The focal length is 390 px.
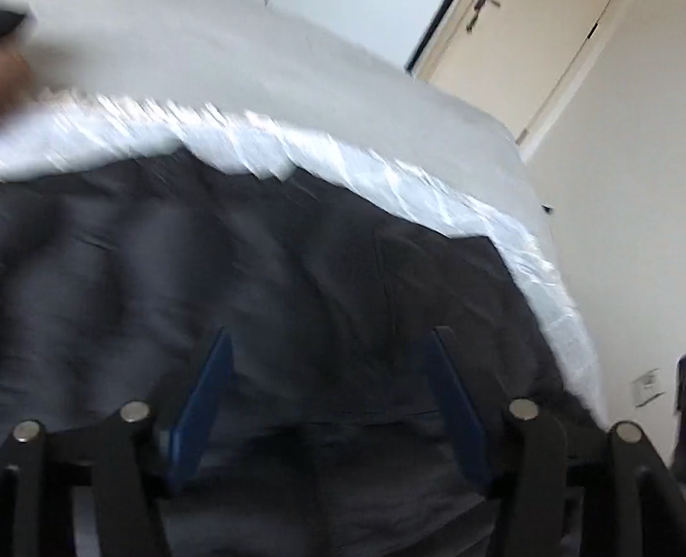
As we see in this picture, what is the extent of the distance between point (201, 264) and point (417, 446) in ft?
0.60

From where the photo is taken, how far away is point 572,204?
6.083 ft

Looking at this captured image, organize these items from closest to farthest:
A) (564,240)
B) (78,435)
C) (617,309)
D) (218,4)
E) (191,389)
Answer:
(78,435)
(191,389)
(218,4)
(617,309)
(564,240)

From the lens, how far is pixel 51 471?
5.6 cm

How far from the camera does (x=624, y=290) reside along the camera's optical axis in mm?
1248

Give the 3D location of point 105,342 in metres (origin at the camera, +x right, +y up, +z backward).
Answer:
(-0.127, -0.037, -0.180)

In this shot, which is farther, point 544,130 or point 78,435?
point 544,130

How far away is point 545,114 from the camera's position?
2.19m

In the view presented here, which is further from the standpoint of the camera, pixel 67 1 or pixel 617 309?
pixel 617 309

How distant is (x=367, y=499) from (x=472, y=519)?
77 millimetres

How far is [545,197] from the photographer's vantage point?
214.3cm

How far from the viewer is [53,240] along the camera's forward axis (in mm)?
201

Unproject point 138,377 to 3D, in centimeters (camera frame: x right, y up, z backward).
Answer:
(-10.4, -5.3, -17.7)

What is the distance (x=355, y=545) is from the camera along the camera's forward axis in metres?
0.17

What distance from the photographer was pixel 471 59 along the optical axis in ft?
6.90

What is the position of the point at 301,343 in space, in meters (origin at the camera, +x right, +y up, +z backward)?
(-0.026, -0.041, -0.245)

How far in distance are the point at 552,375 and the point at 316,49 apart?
0.86 meters

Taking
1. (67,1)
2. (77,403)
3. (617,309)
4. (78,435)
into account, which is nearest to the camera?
(78,435)

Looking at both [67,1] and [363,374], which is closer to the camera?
[363,374]

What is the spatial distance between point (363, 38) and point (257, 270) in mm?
2014

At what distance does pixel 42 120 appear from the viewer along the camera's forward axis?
29.1 cm

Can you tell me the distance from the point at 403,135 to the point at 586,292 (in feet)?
4.36

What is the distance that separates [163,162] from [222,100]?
7.72 inches
